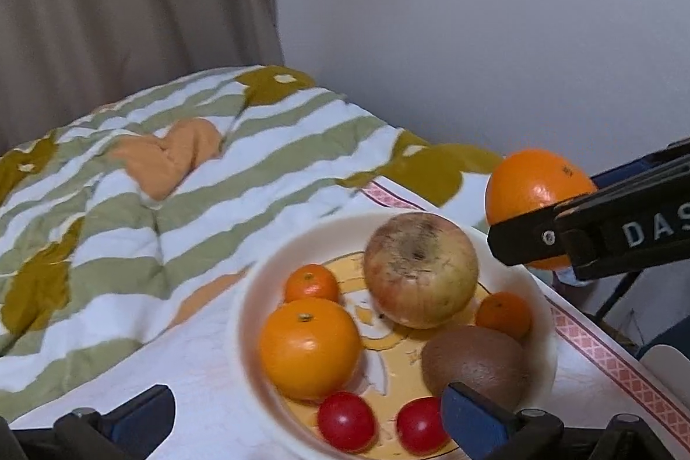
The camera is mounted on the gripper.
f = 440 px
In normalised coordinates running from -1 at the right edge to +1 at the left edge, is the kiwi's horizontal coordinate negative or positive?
negative
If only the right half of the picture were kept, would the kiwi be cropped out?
no
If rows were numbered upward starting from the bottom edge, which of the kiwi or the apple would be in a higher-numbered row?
the apple
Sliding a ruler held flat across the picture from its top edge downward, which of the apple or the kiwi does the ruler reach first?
the apple
